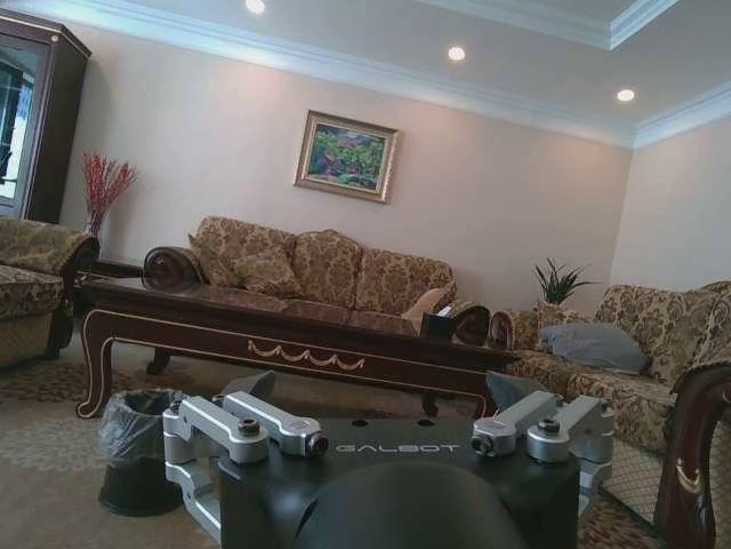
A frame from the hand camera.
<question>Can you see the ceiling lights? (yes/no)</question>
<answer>yes</answer>
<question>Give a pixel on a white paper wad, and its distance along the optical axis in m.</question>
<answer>I can't find the white paper wad in this picture.</answer>
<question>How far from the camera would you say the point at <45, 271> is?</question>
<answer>around 2.10 meters</answer>
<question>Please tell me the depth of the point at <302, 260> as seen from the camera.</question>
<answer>around 3.50 meters</answer>
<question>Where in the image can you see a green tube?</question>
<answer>I can't see the green tube here.</answer>
